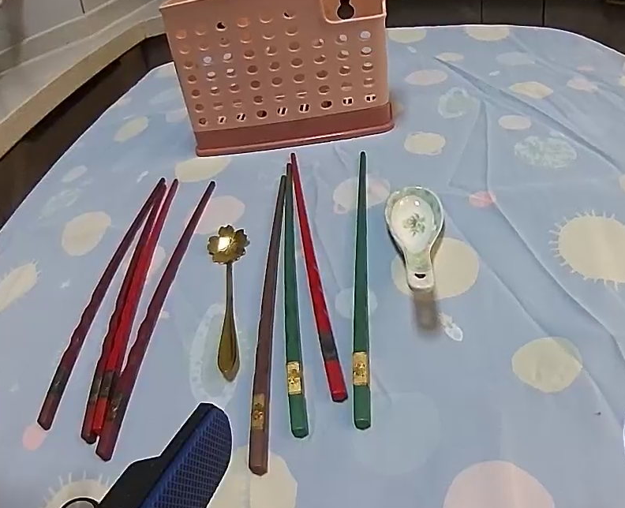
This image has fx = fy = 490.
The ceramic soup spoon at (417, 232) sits 303 mm from the camera.
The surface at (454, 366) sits 225 mm from the camera.
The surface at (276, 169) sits 400 mm from the camera.
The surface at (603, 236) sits 271 mm from the camera.
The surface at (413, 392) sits 220 mm from the camera.
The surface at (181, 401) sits 243 mm from the camera.
